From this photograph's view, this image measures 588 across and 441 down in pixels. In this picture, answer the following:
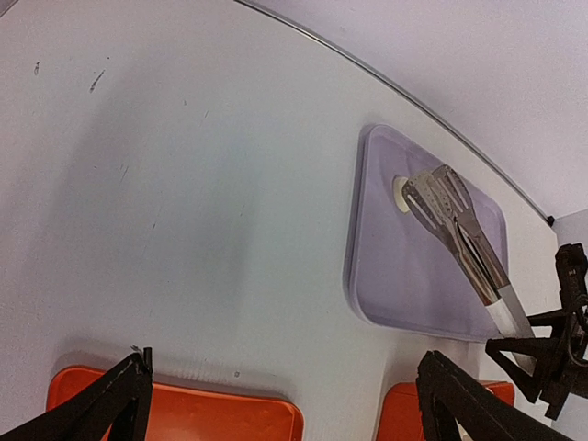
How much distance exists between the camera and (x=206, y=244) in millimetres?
226

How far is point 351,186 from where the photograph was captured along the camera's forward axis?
304 millimetres

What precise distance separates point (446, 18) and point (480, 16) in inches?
1.81

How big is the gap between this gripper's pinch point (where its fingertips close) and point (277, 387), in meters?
0.147

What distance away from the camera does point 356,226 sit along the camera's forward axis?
288 millimetres

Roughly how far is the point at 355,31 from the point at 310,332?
1.212 ft

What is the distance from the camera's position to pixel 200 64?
26.7cm

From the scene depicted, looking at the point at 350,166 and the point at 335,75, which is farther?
the point at 335,75

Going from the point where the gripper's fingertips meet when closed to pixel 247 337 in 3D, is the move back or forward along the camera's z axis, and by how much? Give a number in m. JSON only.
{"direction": "forward", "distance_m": 0.126}

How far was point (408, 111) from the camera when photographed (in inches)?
15.51

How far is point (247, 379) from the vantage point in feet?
0.686

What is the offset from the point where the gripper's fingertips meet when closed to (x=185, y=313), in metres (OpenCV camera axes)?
(-0.070, 0.016, 0.112)

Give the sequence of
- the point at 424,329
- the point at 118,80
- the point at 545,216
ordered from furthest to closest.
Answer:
1. the point at 545,216
2. the point at 424,329
3. the point at 118,80

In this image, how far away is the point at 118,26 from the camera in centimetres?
23.8

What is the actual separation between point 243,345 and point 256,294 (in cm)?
4.1

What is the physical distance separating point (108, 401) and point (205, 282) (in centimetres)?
15.2

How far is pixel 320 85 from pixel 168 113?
173 mm

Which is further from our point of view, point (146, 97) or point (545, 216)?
point (545, 216)

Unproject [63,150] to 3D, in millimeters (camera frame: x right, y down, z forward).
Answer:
(-168, -49, 193)

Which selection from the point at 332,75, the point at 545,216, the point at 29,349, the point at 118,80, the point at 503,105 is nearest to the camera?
the point at 29,349

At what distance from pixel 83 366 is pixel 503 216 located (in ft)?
1.868

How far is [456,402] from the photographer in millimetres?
67

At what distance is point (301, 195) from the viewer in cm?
27.5

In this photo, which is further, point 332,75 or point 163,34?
point 332,75

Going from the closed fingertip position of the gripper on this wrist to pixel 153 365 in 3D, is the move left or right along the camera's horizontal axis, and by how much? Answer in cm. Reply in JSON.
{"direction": "left", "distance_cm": 8.9}

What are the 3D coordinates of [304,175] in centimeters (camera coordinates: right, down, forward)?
(1.7, -3.7, 28.2)

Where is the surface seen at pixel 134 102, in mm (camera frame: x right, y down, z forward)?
(-125, -94, 228)
